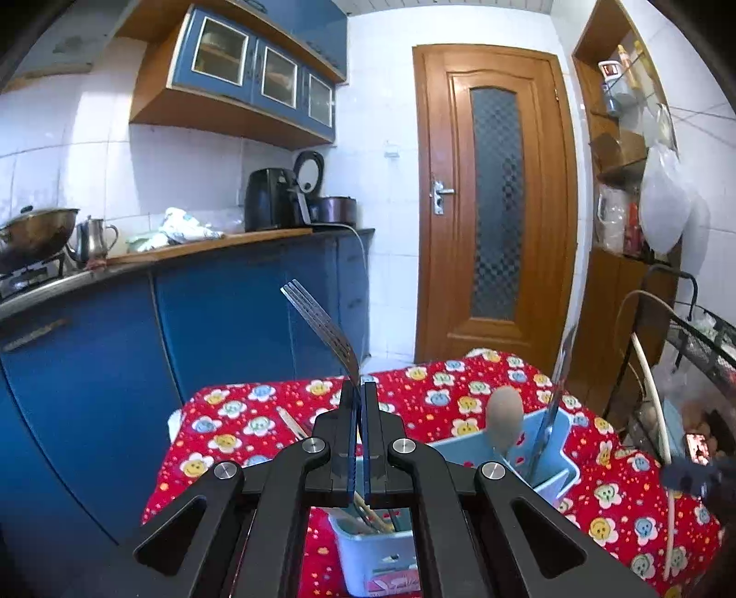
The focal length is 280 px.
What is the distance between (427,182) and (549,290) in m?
0.857

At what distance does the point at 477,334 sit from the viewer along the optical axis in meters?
1.476

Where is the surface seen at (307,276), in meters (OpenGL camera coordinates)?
(-0.200, 0.140, -1.018)

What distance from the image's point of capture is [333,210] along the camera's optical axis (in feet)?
4.374

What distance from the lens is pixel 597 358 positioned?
37.12 inches

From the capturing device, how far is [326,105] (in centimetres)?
126.5

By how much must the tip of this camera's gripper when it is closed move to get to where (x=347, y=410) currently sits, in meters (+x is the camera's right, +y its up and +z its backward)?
(-0.005, 0.002, 0.036)

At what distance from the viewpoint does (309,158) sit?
1.351 m

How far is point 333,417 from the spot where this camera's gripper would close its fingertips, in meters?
0.042

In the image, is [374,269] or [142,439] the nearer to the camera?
[142,439]

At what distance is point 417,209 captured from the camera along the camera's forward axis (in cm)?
141.3

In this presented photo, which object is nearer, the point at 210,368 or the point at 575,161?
the point at 210,368

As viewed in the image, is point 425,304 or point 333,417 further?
point 425,304

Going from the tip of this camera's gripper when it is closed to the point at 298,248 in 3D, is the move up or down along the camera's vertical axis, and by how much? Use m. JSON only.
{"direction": "up", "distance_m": 0.263}

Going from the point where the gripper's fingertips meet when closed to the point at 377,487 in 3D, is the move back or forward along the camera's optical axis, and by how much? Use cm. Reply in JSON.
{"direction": "back", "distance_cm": 6.8}

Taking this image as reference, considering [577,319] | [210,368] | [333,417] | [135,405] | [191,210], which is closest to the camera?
[333,417]

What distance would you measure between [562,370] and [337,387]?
0.312 m

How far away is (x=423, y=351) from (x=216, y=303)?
123.4cm

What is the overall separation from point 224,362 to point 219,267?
24.8 centimetres

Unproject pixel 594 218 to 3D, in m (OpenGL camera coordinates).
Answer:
(1.102, 0.459, -0.949)

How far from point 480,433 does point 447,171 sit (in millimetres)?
1414

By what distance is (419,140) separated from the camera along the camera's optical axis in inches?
50.09

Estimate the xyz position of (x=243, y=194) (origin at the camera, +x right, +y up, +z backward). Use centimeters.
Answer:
(-59.3, 60.3, -124.1)

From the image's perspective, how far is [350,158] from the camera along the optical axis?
1445mm

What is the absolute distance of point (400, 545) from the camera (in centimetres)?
10.6

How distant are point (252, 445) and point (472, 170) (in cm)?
146.1

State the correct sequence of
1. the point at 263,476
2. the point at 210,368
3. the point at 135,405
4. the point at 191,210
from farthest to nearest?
the point at 191,210, the point at 210,368, the point at 135,405, the point at 263,476
